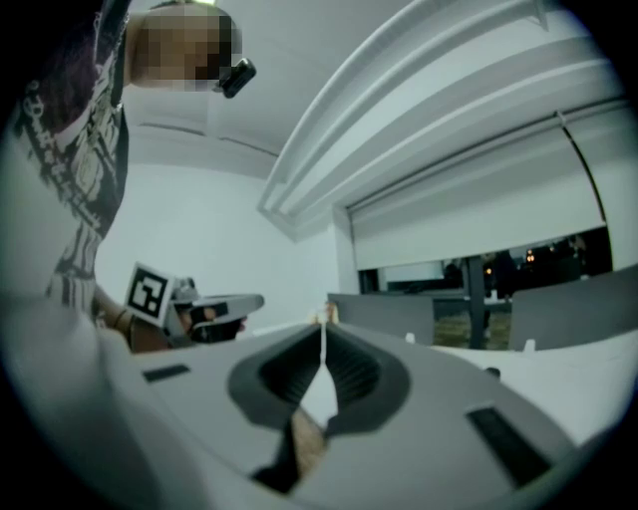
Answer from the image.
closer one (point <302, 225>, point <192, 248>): point <192, 248>
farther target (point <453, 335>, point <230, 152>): point <230, 152>
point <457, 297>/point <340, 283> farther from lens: point <340, 283>
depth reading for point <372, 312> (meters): 0.84
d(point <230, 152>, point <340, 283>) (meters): 2.21
